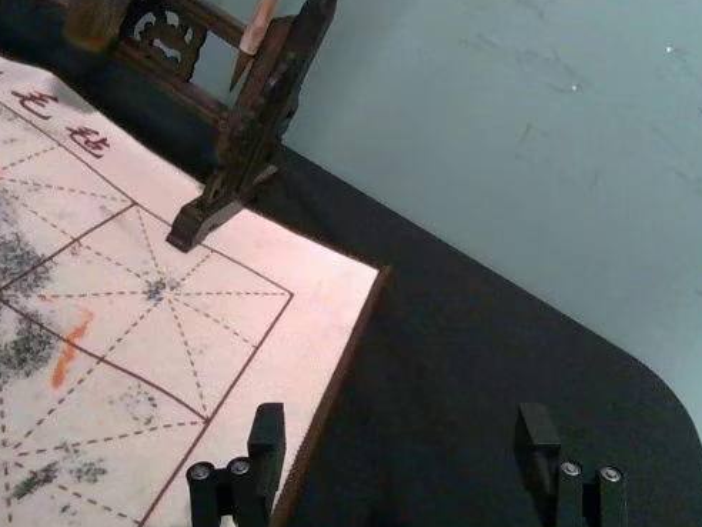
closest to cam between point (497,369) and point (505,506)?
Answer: point (505,506)
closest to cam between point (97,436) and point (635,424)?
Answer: point (97,436)
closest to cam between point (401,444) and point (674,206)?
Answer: point (401,444)
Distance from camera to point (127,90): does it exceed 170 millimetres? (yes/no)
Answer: yes
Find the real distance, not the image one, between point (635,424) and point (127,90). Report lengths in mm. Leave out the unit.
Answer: 421
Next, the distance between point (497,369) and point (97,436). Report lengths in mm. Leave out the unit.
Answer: 235
